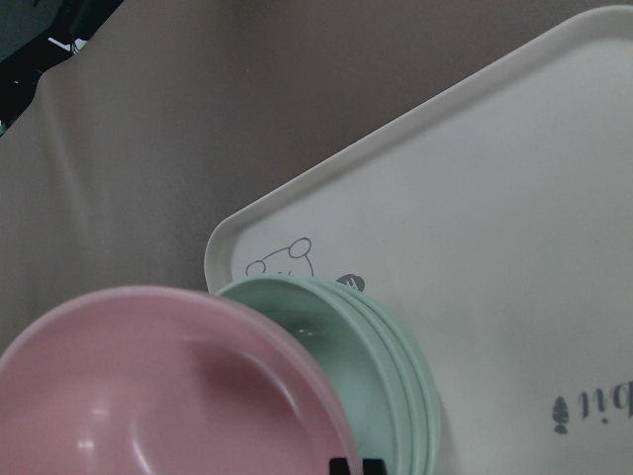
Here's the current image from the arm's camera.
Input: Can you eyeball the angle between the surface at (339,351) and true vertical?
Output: roughly 73 degrees
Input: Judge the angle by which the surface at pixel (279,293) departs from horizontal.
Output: roughly 52 degrees
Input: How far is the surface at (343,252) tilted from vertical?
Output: roughly 90 degrees
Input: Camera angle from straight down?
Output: roughly 33 degrees
